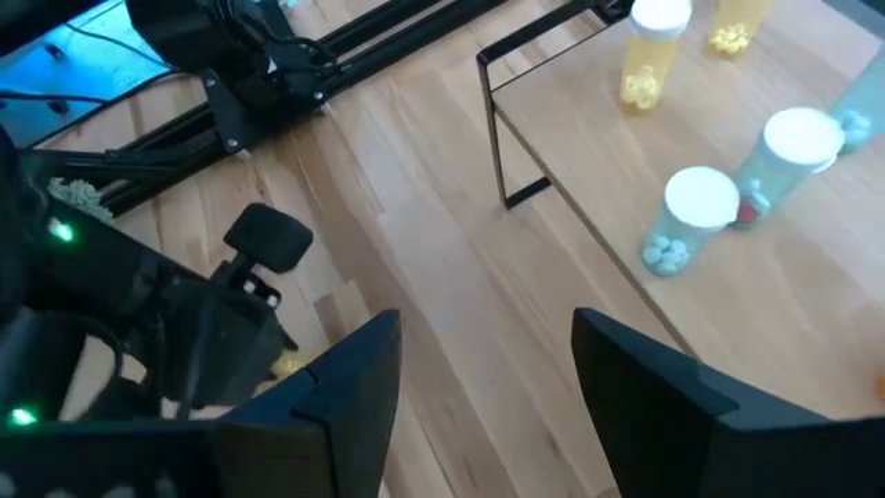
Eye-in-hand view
To tow the white cap @ <701, 195> toward the nearer side edge of the picture, do you pull it left? Answer: no
Suppose the image is mirrored top-to-bottom; is the yellow bottle @ <640, 82> then positioned lower in it than the white cap @ <701, 195>? Answer: yes
Suppose the image is rotated 180 degrees. Which of the white cap @ <701, 195> or the yellow bottle @ <640, 82> would end up nearer the top edge? Answer: the white cap
